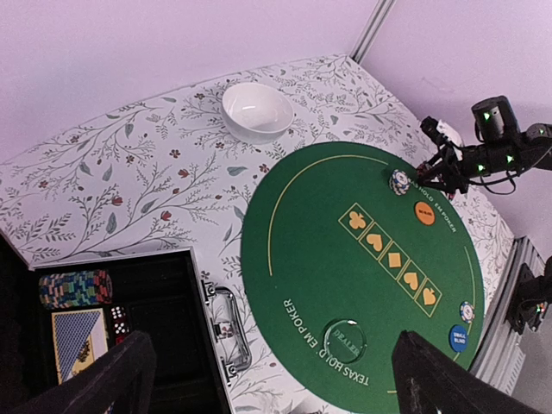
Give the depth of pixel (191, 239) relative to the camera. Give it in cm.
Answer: 37.2
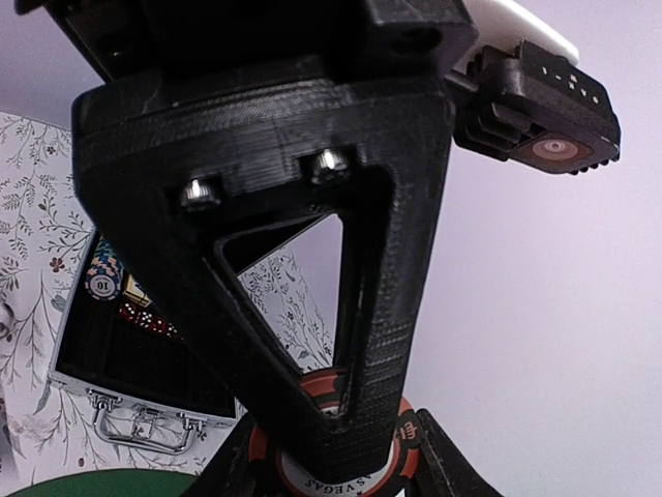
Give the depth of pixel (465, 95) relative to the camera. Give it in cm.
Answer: 8.3
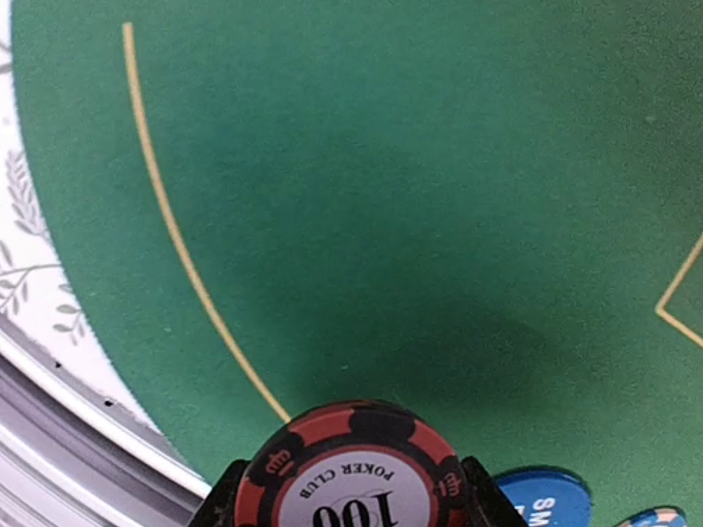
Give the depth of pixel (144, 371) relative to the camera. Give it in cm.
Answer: 11.6
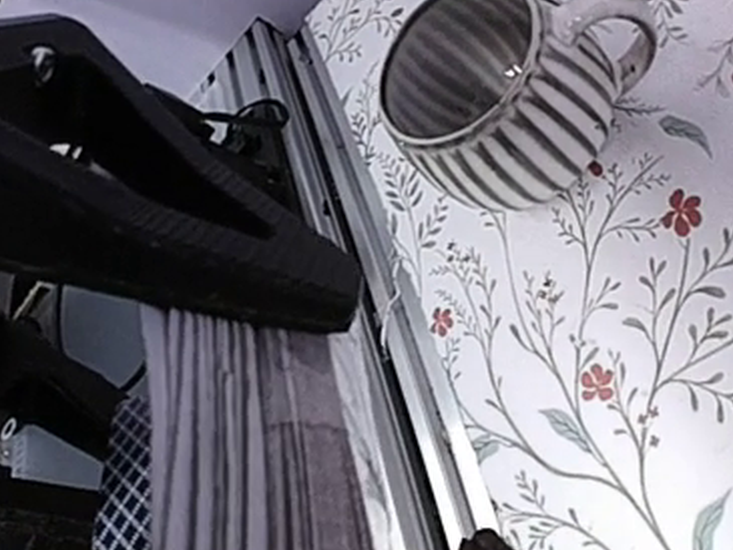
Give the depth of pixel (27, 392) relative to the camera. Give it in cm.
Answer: 13.0
